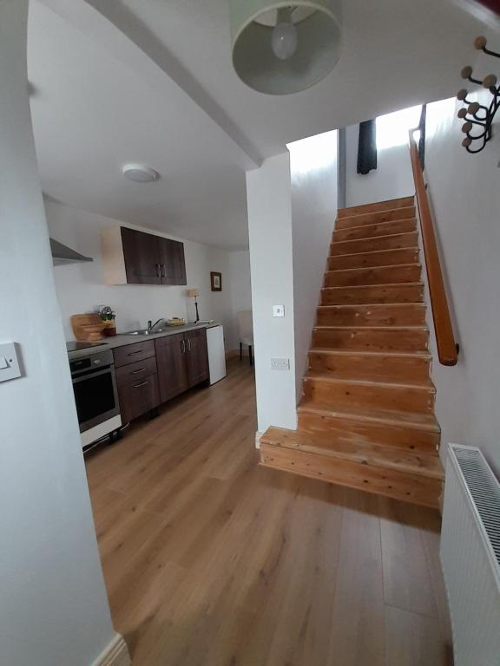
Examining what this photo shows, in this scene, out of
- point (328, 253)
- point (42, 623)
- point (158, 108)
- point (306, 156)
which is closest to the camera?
point (42, 623)

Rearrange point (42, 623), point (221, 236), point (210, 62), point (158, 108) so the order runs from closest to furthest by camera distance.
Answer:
point (42, 623) → point (210, 62) → point (158, 108) → point (221, 236)

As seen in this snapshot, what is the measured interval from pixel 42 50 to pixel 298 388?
7.42 feet

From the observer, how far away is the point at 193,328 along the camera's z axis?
3.54 metres

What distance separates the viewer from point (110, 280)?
3021 mm

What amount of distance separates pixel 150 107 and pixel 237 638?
245cm

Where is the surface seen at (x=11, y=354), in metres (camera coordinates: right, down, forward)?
(-0.62, 0.06, 0.67)

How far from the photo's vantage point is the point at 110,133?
1.53 metres

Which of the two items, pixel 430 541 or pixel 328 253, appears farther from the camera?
pixel 328 253

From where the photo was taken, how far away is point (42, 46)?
0.99m

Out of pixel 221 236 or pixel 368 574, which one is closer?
pixel 368 574

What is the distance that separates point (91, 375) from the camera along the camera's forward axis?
87.3 inches

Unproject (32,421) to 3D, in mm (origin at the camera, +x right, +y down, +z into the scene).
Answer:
(-610, 250, 722)

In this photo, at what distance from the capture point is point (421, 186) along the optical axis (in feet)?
6.70

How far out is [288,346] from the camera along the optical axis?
199 cm

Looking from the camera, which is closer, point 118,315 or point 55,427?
point 55,427

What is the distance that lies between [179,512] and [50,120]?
238cm

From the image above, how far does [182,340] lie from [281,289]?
6.06 feet

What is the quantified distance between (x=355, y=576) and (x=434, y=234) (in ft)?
6.91

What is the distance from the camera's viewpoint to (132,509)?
5.46 ft

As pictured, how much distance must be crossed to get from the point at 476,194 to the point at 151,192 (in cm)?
240

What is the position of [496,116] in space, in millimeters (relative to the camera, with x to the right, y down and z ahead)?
(872, -764, 908)

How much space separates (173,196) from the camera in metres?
2.52
